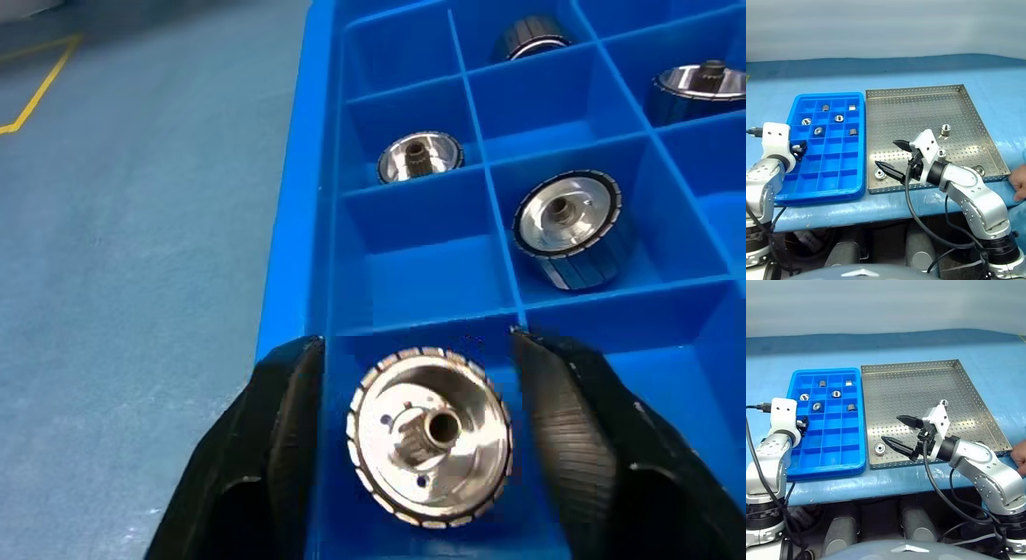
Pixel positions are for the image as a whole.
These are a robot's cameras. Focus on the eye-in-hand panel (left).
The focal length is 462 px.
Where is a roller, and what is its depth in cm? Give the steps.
Position in the image: (429, 434)
Endpoints: (429, 348), (429, 528)
Apparent size = 528 - 348 = 180 px
True size: about 4.0 cm
Distance from the camera = focal length * true size / apparent size = 462 * 4.0 / 180 = 10.3 cm
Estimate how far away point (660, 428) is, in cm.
6.6
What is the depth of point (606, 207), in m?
0.140
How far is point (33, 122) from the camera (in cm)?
32.6
